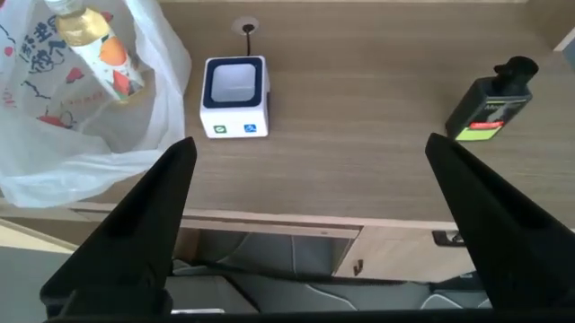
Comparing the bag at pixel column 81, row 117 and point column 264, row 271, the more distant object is point column 264, row 271.
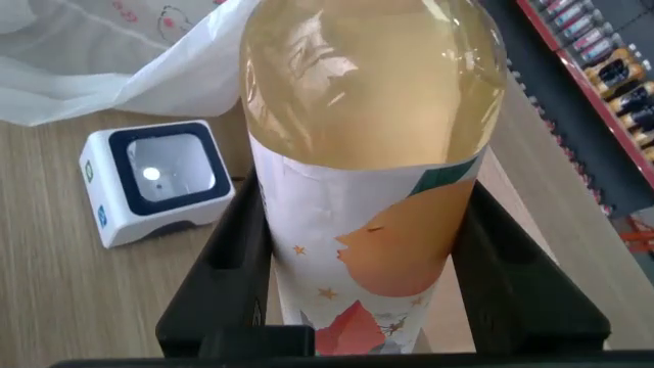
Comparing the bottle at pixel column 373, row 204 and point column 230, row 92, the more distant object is point column 230, row 92.
